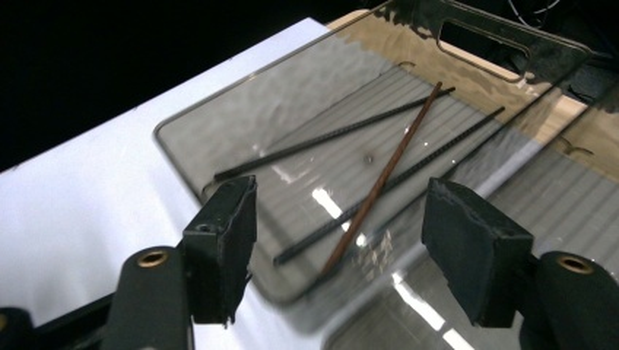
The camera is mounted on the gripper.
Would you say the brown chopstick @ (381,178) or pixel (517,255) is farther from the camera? It would be the brown chopstick @ (381,178).
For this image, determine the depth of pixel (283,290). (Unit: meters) Its depth is about 0.213 m.
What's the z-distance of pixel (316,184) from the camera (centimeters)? 26.1 cm.
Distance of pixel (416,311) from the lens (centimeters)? Its depth is about 19.5 cm.
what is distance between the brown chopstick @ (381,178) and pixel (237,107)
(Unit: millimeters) I'd say 126 mm.
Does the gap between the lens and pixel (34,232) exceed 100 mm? Yes
